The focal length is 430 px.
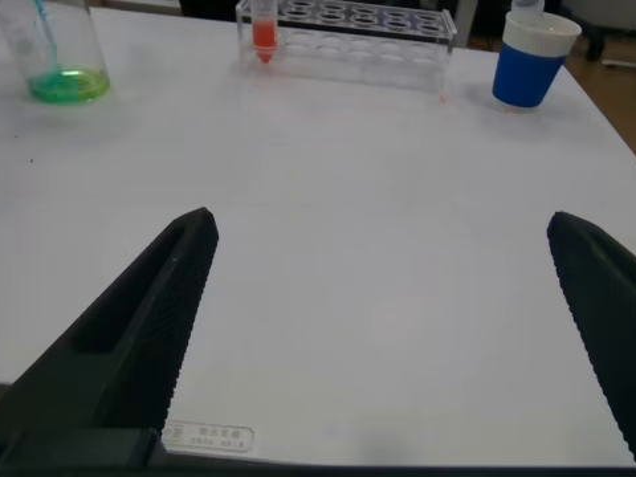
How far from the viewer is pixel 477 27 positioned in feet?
9.39

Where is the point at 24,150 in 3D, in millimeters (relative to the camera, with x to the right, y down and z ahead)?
(-250, -75, 386)

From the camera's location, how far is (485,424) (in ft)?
0.73

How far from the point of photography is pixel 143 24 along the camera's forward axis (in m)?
0.61

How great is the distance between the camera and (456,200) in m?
0.36

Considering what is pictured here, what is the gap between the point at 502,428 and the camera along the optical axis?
22.0 centimetres

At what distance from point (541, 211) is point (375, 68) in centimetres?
27.1

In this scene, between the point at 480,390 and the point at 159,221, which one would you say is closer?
the point at 480,390

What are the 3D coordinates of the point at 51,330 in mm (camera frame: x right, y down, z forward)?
(-152, 53, 256)

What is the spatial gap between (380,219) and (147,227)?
0.17 metres

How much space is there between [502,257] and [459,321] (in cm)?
7.5

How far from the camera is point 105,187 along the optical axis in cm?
35.3

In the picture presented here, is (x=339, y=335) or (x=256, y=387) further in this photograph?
(x=339, y=335)

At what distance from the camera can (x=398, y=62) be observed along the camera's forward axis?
50.6 cm

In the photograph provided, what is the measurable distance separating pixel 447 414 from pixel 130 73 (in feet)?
1.59

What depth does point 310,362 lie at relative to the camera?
24.6 centimetres

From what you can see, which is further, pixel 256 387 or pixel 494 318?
pixel 494 318

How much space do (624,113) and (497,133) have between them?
7.343 ft

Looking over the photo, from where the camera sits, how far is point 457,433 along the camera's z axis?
21.7cm

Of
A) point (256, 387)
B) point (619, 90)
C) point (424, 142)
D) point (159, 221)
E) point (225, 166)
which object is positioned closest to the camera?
point (256, 387)

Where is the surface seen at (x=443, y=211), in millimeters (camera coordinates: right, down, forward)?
(104, -22, 349)

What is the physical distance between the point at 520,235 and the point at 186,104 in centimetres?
35.0

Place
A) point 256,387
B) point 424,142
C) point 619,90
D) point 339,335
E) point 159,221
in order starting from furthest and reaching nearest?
point 619,90
point 424,142
point 159,221
point 339,335
point 256,387
